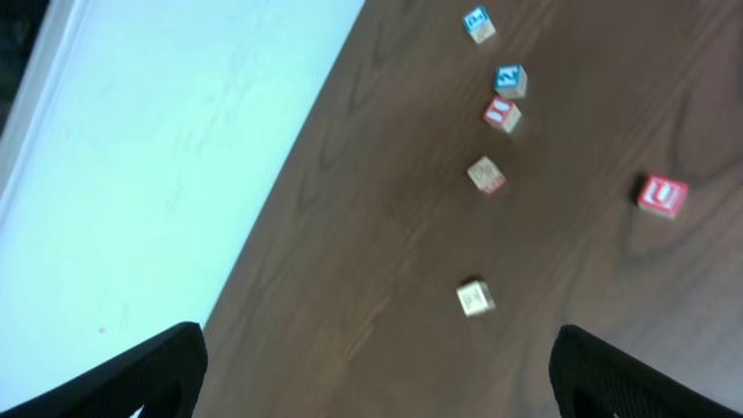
Is the cube @ 489,179 left of the robot's gripper in this frame? Answer in JSON.

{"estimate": false}

Seen from the wrist camera, is moving the cube @ 489,179 toward the block @ 664,192 a move to the right or to the left? Answer in JSON.

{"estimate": "right"}

